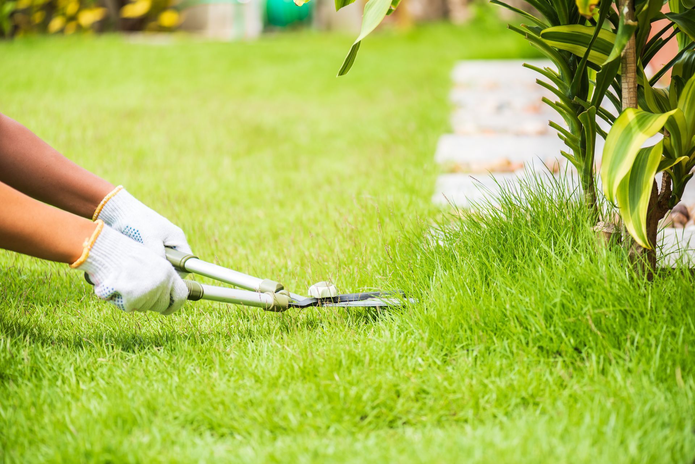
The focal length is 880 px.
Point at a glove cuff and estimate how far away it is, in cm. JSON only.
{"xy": [101, 253], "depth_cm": 132.2}
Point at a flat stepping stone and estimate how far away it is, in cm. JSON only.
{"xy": [497, 148], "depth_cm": 265.3}
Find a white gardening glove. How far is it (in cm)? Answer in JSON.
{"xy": [130, 274], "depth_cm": 132.0}
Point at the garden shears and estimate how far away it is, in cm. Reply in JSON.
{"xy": [270, 289], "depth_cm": 146.7}
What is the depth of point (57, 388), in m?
1.31
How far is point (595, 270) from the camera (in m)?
1.34
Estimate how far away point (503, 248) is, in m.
1.48
